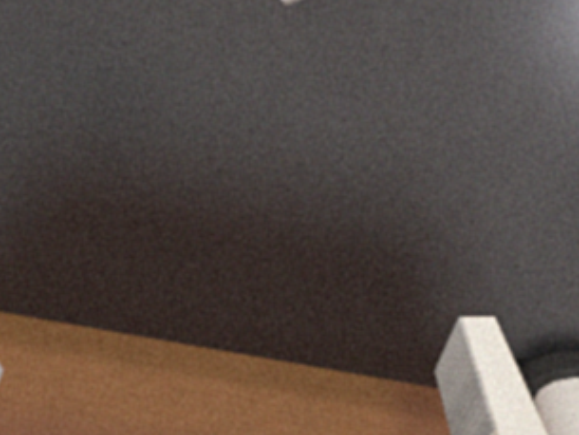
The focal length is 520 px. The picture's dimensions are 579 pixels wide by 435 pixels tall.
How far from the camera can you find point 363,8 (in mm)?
309

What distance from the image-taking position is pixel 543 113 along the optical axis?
13.79 inches

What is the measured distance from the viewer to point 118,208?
42.8 centimetres

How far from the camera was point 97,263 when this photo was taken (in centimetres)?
47.4

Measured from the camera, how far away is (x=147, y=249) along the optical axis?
0.459 meters

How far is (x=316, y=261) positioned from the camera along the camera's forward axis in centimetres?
45.5
